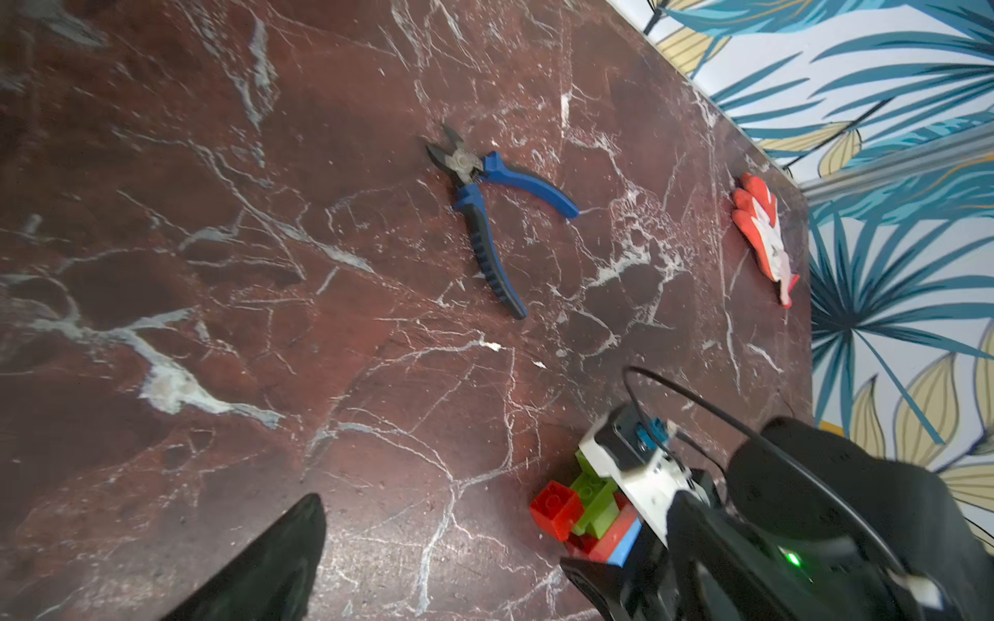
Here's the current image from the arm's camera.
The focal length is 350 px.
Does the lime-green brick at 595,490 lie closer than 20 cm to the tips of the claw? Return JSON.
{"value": false}
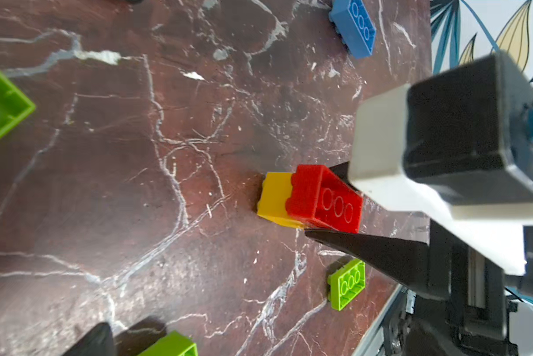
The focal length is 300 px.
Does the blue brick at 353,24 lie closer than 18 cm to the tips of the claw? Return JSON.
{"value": false}
